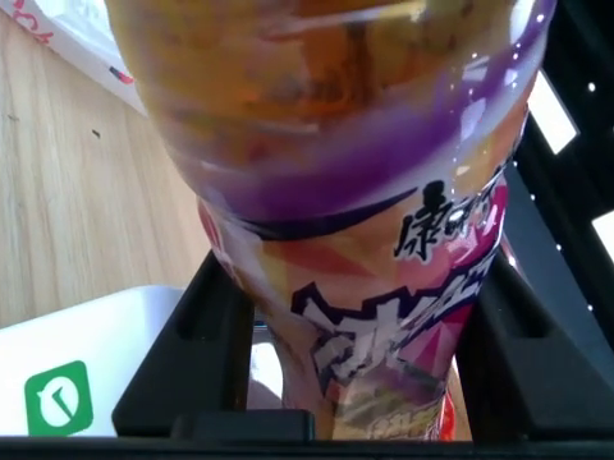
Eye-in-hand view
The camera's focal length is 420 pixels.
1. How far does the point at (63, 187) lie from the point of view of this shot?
around 202 mm
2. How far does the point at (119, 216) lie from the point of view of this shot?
around 241 mm
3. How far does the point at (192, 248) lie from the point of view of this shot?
around 324 mm
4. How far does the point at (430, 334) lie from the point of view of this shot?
around 84 mm
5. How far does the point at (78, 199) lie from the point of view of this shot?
around 210 mm
